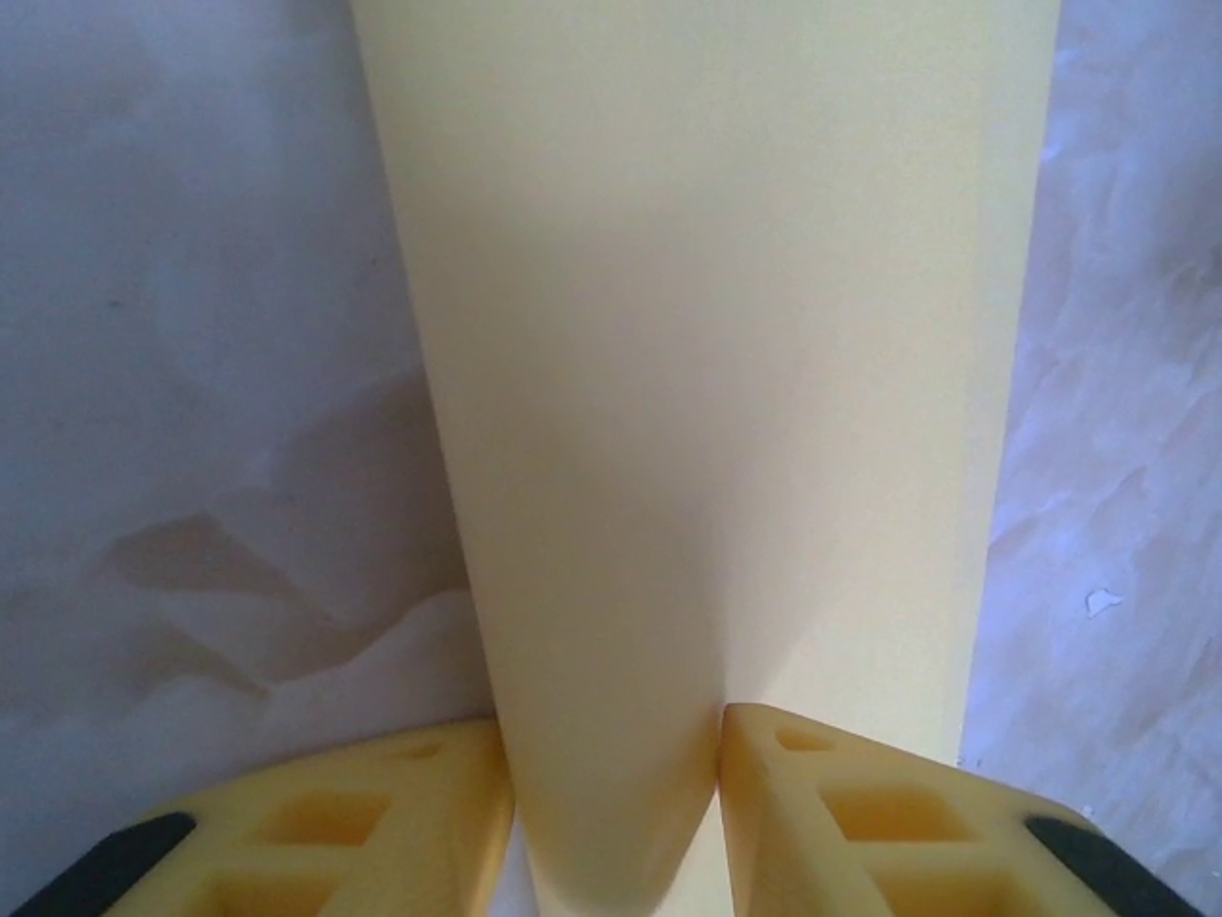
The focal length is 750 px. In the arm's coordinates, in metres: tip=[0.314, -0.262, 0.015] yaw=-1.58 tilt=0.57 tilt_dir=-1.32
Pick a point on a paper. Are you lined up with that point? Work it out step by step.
Paper: at (726, 344)
Spot straight below the gripper: (604, 739)
Gap right in the image: about 0.016 m
Gap up in the image: about 0.048 m
Image right, in the arm's axes = (cos(yaw), sin(yaw)) = (cos(-1.58), sin(-1.58)) = (-0.009, -1.000)
Image up, in the arm's axes = (-sin(yaw), cos(yaw)) = (1.000, -0.009)
Move = gap right * image right + gap up * image up = 0.016 * (-0.009, -1.000) + 0.048 * (1.000, -0.009) = (0.048, -0.016) m
Goal = tip + move = (0.314, -0.262) + (0.048, -0.016) = (0.362, -0.278) m
Distance to move = sqrt(0.048^2 + (-0.016)^2) = 0.051 m
Lined up (within 0.02 m)? 0.051 >= 0.02, so no
